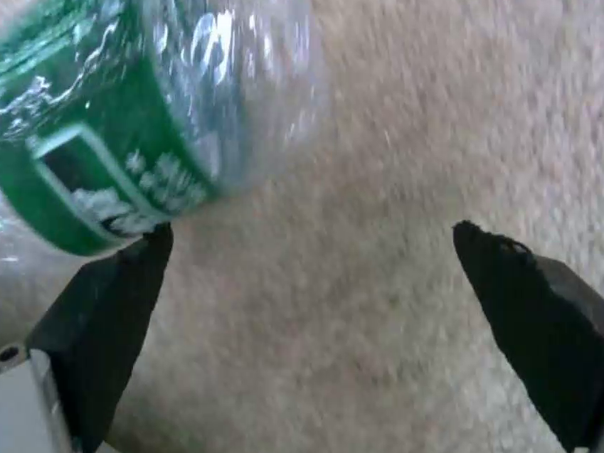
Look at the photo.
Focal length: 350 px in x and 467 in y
- the point at column 518, row 391/the point at column 503, row 342 farther from lens: the point at column 518, row 391
- depth reading for the point at column 313, row 382: 15.2 cm
- Distance (the point at column 393, row 398, the point at column 503, row 342): 6.0 cm
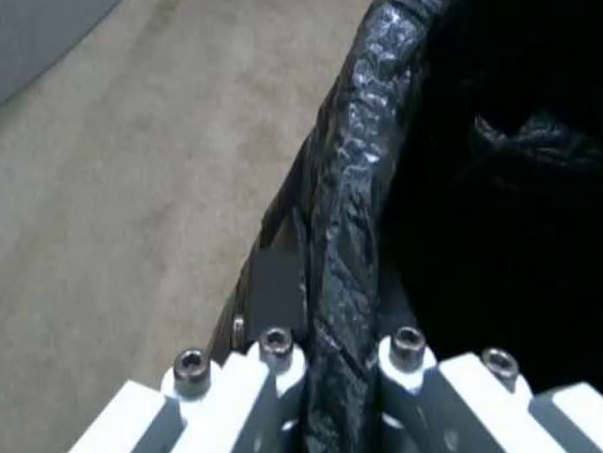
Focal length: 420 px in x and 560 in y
- the point at column 332, row 32/the point at column 215, row 153 farther from lens: the point at column 332, row 32
- depth reading for the point at column 465, row 9: 14.0 cm
- Distance (the point at column 305, row 66, the point at column 365, row 160): 94.7 cm
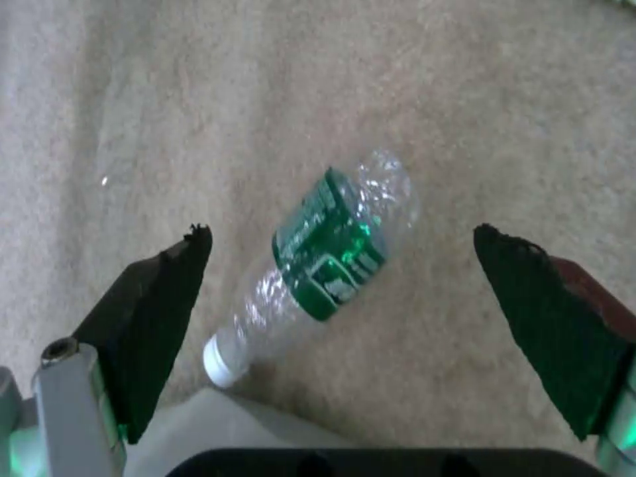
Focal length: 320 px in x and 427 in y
- the point at column 444, row 366/the point at column 113, row 175 farther from lens: the point at column 113, row 175
- depth reading for the point at column 486, row 375: 22.1 cm
- Distance (the point at column 113, row 175, the point at column 272, row 154): 16.2 cm
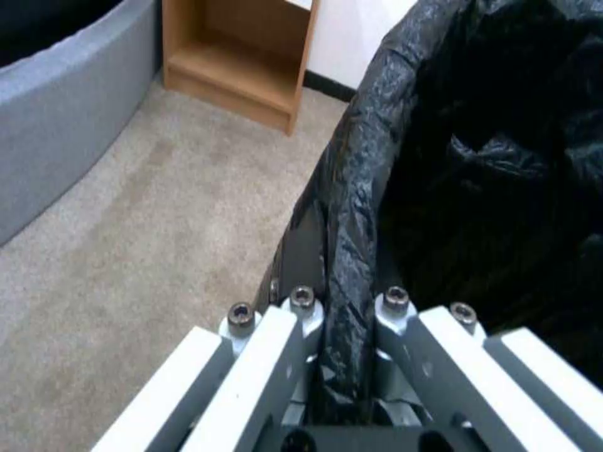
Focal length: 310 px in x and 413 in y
- the point at column 335, row 26/the point at column 293, row 189 farther from lens: the point at column 335, row 26
- depth reading for the point at column 25, row 311: 44.9 cm
- Distance (the point at column 343, row 103, the point at column 335, row 26): 20.8 cm
